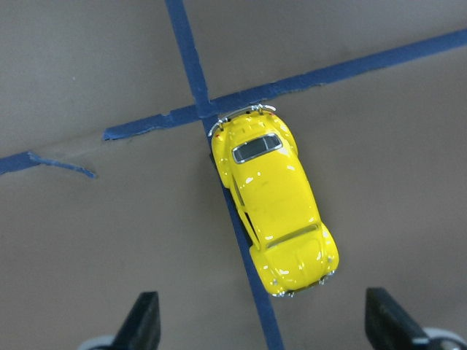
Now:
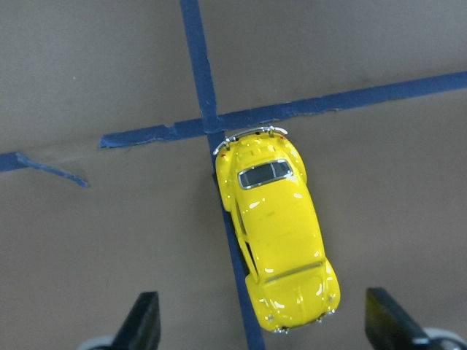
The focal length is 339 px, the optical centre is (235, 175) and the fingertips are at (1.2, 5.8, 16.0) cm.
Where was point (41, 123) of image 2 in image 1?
[48, 123]
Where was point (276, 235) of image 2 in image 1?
[272, 203]
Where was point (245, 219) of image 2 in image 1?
[242, 191]
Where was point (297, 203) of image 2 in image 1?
[289, 171]
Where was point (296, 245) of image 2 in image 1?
[291, 210]
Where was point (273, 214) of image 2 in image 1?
[267, 183]
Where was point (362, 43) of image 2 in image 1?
[339, 19]
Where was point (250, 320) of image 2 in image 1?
[257, 287]
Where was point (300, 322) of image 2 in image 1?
[304, 285]
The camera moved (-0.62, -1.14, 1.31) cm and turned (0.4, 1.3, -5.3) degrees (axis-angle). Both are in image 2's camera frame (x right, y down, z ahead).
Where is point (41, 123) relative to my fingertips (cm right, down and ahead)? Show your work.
Same point in image 1: (48, 123)
Lens distortion: small
With the camera's turn undone = (48, 123) rotated by (-0.4, -1.3, 5.3) degrees = (44, 107)
Shift in y = 107 - 123 = -16 px
Pixels from centre = 107 - 175 = -68 px
Depth = (focal length * move down - pixels from centre * move ahead) / shift = (339 * (-1.14) - (-68) * 1.31) / (-16) = (-386.46 - (-89.08)) / (-16) = -297.38 / (-16) = 18.6 cm
Right of the camera = (x - centre x) * depth / focal length = (41 - 235) * 18.6 / 339 = -10.6 cm
Down from the camera = (y - centre y) * depth / focal length = (123 - 175) * 18.6 / 339 = -2.9 cm
Offset = (right, down, depth) - fingertips = (-10.6, -2.9, 18.6) - (1.2, 5.8, 16.0) = (-11.8, -8.7, 2.6) cm
If I closed now, would that point be between the fingertips? no
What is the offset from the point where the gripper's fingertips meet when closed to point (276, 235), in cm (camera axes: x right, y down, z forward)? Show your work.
Same point in image 1: (272, 203)
Lens distortion: small
With the camera's turn undone = (272, 203) rotated by (-0.4, -1.3, 5.3) degrees = (261, 208)
Shift in y = 208 - 235 = -27 px
Pixels from centre = 208 - 175 = 33 px
Depth = (focal length * move down - pixels from centre * move ahead) / shift = (339 * (-1.14) - 33 * 1.31) / (-27) = (-386.46 - 43.23) / (-27) = -429.69 / (-27) = 15.9 cm
Right of the camera = (x - centre x) * depth / focal length = (276 - 235) * 15.9 / 339 = 1.9 cm
Down from the camera = (y - centre y) * depth / focal length = (235 - 175) * 15.9 / 339 = 2.8 cm
Offset = (right, down, depth) - fingertips = (1.9, 2.8, 15.9) - (1.2, 5.8, 16.0) = (0.7, -3.0, -0.1) cm
If I closed now, would that point be between the fingertips? no
